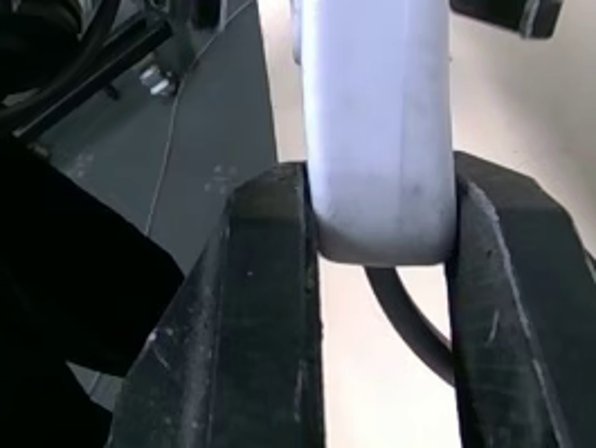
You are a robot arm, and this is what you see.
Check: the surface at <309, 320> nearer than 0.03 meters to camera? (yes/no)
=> no
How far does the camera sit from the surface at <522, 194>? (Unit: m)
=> 0.082 meters
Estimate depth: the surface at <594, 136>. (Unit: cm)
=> 25.7 centimeters
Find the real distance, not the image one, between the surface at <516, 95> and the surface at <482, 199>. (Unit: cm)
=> 21.0 centimeters
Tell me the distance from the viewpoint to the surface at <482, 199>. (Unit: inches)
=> 3.2 inches
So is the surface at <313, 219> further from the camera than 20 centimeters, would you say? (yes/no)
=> no
